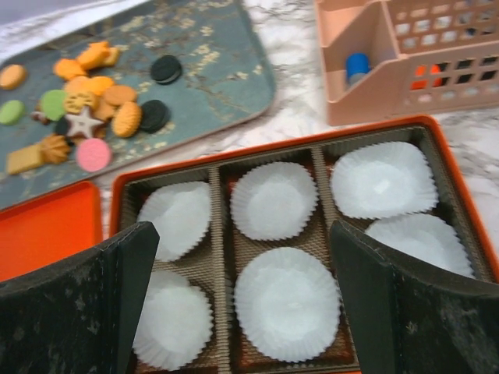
Operator: In this wrist-cam shot, is the orange lid seen at 45,229 right of the fingers?
Robot: no
Operator: Q: how far are the fingertips from the pink cookie seen at 94,151? [cm]
Robot: roughly 31.8 cm
Operator: How far must you still advance to be level with the orange lid seen at 45,229? [cm]
Robot: roughly 12.8 cm
